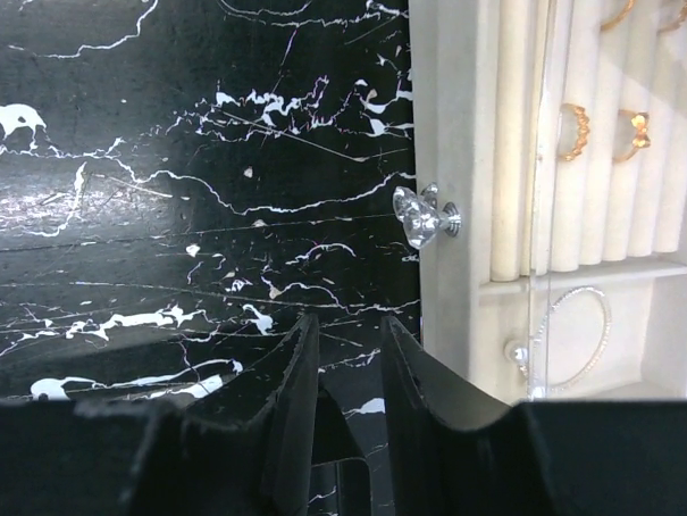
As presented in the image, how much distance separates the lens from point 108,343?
229 millimetres

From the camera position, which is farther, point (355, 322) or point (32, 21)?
point (355, 322)

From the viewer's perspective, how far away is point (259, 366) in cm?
9.9

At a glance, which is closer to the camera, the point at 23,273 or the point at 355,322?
the point at 23,273

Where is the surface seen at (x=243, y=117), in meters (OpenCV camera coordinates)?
(-0.049, -0.069, 0.222)

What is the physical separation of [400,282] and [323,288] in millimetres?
49

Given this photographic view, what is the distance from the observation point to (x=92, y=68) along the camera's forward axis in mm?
198

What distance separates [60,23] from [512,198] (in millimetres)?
206

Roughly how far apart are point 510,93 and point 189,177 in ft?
0.50

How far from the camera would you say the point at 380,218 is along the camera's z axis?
258 mm

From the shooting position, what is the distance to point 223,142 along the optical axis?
222mm

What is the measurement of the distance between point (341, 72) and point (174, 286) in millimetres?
141

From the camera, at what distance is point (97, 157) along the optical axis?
207 millimetres

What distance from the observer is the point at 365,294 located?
267 mm

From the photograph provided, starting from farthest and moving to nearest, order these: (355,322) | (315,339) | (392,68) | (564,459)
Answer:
(355,322) > (392,68) > (315,339) > (564,459)

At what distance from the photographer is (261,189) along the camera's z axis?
0.23 m

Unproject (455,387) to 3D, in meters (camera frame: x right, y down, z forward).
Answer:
(0.022, 0.025, 0.086)

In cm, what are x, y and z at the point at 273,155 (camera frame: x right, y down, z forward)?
(-3.6, -5.3, 23.1)

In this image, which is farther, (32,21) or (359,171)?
(359,171)

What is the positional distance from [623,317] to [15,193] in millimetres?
301

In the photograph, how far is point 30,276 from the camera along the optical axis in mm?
211

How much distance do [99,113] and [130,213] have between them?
0.05 metres

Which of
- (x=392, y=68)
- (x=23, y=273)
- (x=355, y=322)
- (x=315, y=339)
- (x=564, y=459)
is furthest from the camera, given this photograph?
(x=355, y=322)
